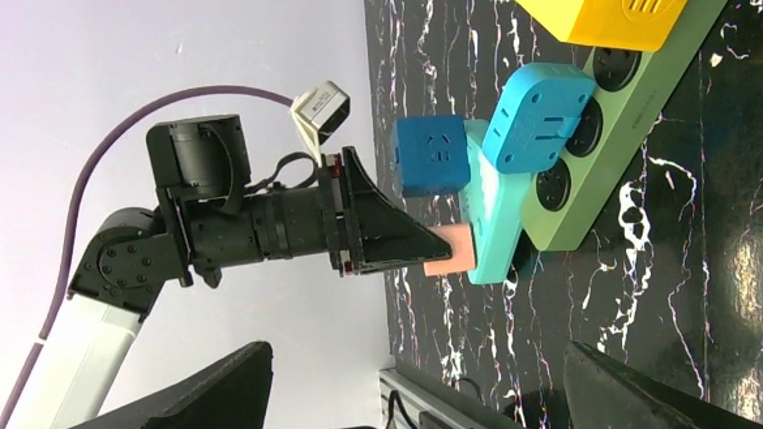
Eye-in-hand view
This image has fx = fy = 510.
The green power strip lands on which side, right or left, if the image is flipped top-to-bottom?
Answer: Right
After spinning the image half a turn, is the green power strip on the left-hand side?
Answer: Yes
